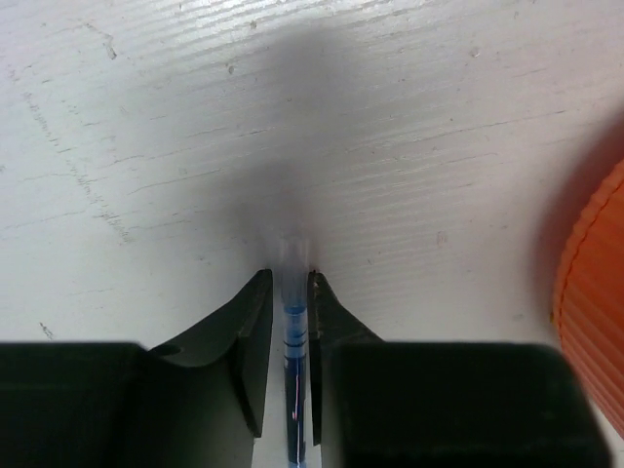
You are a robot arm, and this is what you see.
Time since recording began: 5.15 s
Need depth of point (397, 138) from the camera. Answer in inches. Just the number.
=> 5.0
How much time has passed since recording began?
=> 5.15 seconds have passed since recording began.
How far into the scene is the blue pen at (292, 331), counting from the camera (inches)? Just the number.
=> 6.1
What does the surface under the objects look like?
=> A scuffed, whitish surface with grain-like lines.
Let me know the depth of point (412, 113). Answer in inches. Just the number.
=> 4.8
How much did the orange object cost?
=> Can't tell from the photo.
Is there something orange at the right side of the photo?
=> Yes, there is.
